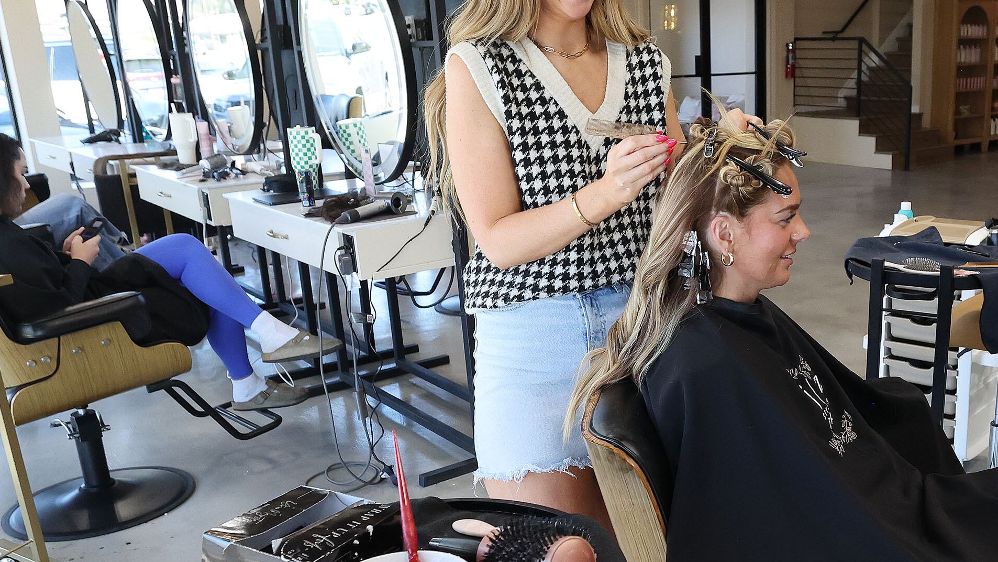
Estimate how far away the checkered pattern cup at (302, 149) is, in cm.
331.8
